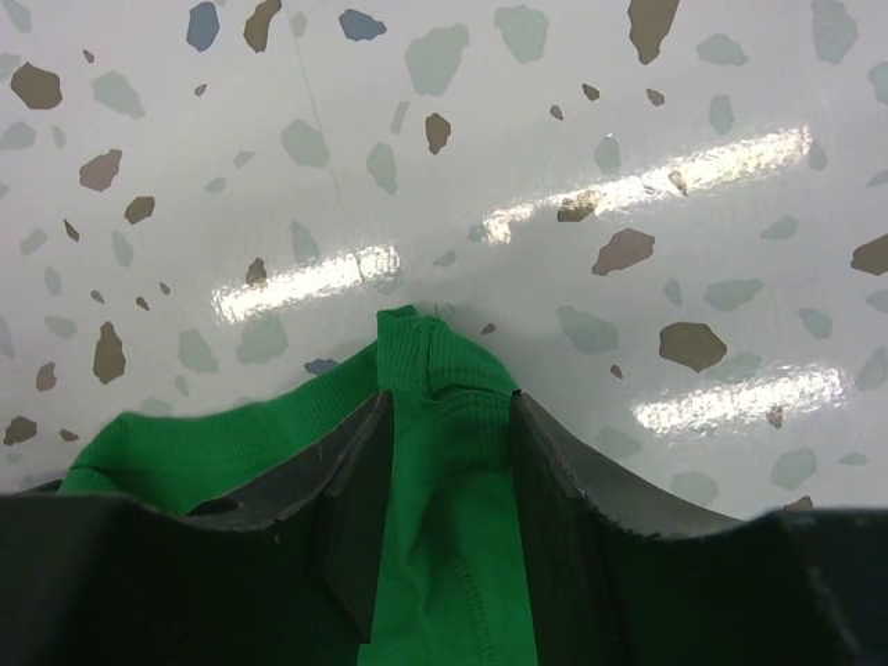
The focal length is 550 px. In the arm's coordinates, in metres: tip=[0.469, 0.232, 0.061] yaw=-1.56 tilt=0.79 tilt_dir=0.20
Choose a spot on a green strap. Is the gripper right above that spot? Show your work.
Green strap: pixel (432, 354)
Spot straight below the gripper: (460, 395)
Offset right in the picture: about -0.010 m
Offset up in the picture: about 0.012 m
Picture right, in the arm's axes = (cos(yaw), sin(yaw)) = (cos(-1.56), sin(-1.56)) = (0.011, -1.000)
Picture up, in the arm's axes = (-sin(yaw), cos(yaw)) = (1.000, 0.011)
Move = offset right * picture right + offset up * picture up = -0.010 * (0.011, -1.000) + 0.012 * (1.000, 0.011) = (0.012, 0.010) m
Goal = tip + move = (0.469, 0.232) + (0.012, 0.010) = (0.481, 0.242) m
Length of the move = sqrt(0.012^2 + 0.010^2) = 0.016 m
Lined up (within 0.02 m)? 0.016 < 0.02, so yes
